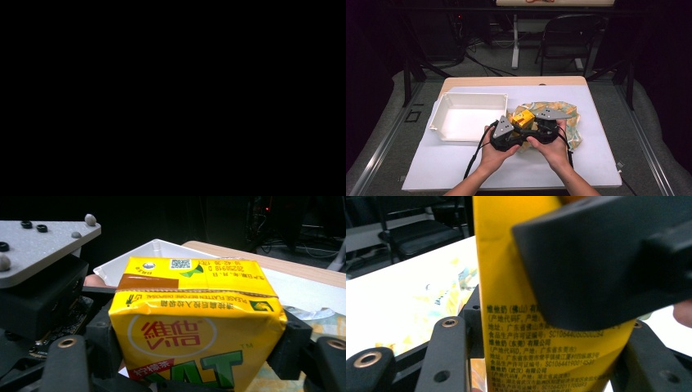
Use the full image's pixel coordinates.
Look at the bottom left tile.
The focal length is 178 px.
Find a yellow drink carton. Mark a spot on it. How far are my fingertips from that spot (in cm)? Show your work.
Where the fingertips would meet: pixel (186, 304), depth ≈ 11.2 cm
Yellow drink carton: pixel (196, 331), depth ≈ 6.6 cm
Ahead = object depth - fingertip depth = 6.6 - 11.2 = -4.6 cm
Right of the fingertips ≈ 0.0 cm
Down from the fingertips ≈ 0.7 cm
Distance = √(ahead² + right² + down²) = √((-4.6)² + 0.0² + 0.7²) = 4.7 cm
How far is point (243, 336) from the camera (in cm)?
6.8
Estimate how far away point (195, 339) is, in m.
0.069
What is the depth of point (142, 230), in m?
1.431
